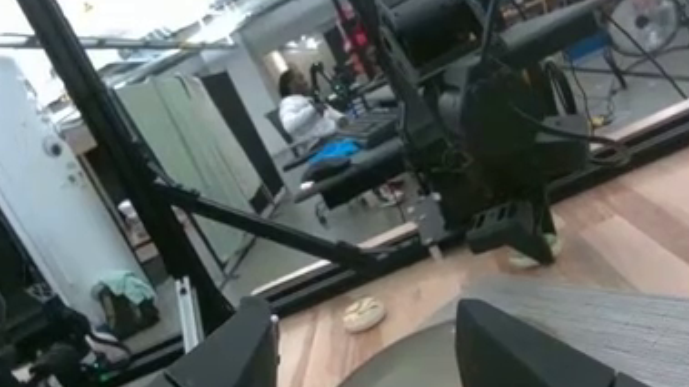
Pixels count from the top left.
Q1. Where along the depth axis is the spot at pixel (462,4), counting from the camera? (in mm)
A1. approx. 510mm

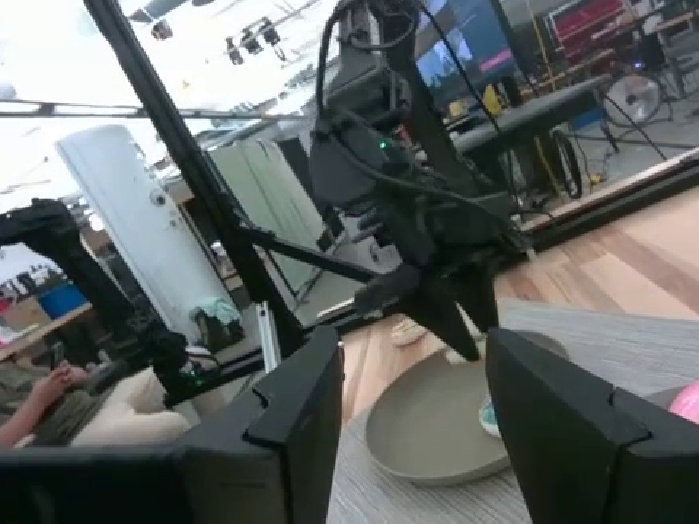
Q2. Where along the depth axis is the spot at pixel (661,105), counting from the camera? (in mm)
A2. approx. 3958mm

